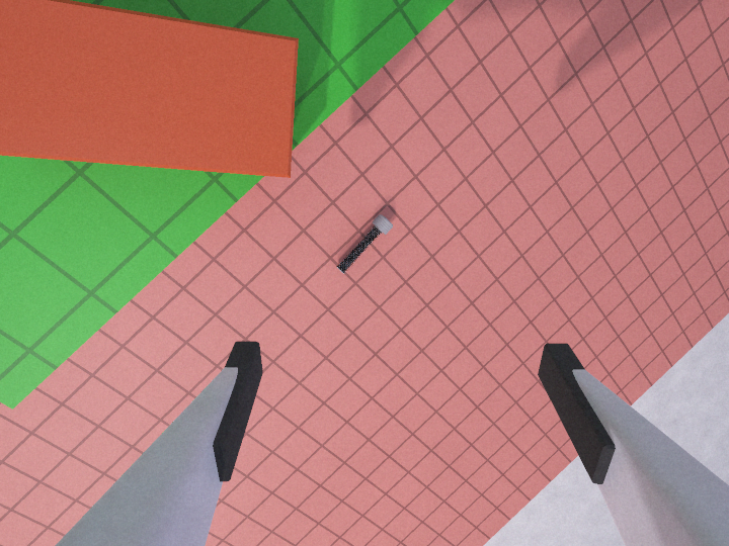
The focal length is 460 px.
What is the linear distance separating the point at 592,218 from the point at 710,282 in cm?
11.5

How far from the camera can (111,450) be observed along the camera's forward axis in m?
0.231

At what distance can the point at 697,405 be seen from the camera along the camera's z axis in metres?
1.491

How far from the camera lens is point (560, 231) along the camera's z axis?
0.266 meters

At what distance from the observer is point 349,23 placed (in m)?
0.202

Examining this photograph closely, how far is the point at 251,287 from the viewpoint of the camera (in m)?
0.226

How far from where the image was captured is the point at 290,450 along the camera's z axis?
26.0 cm

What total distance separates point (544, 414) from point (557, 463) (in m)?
0.047

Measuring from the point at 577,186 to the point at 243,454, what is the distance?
237 millimetres

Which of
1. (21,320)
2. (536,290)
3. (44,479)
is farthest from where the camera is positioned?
(536,290)

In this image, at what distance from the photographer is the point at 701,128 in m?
0.272

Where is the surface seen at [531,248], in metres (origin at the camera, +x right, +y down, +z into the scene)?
(0.095, -0.014, 0.264)

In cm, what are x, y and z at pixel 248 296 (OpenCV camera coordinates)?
(-5.7, 1.2, 22.7)

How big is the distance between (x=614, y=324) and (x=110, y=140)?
29.5 cm

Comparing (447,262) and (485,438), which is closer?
(447,262)

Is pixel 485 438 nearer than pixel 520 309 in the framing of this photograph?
No

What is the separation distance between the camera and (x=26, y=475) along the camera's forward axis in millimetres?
223

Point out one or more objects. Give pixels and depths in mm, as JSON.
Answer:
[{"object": "bolt", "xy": [367, 241], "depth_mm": 228}, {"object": "block", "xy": [144, 89], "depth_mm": 151}]
